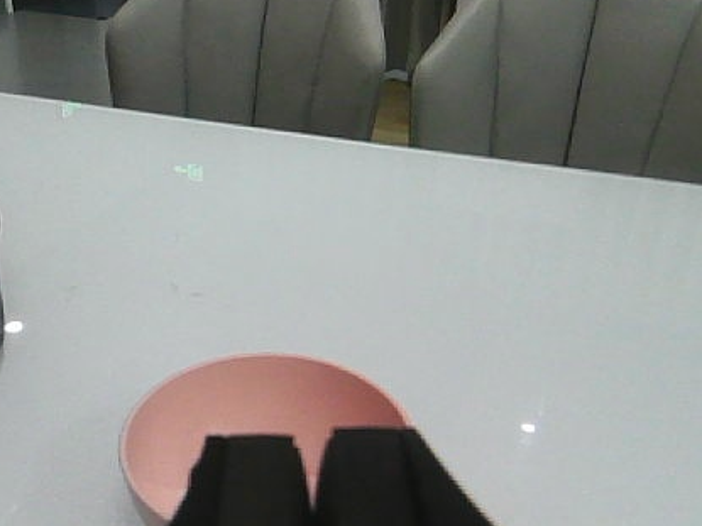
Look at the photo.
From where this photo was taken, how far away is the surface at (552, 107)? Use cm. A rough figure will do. 131 cm
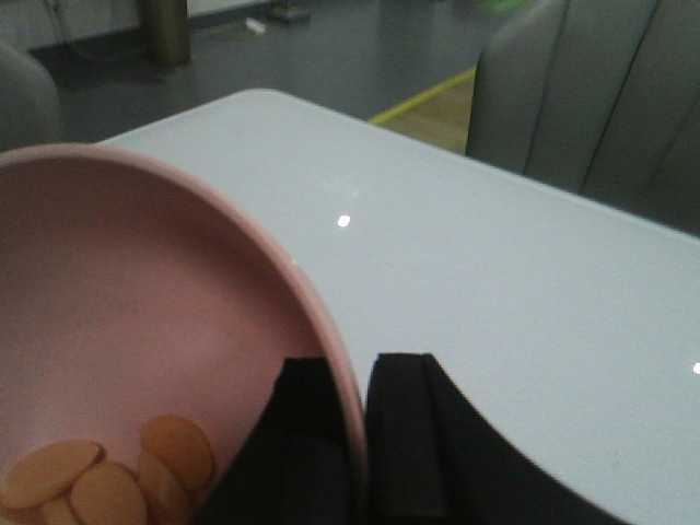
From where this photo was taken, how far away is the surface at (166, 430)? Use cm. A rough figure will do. 16 cm
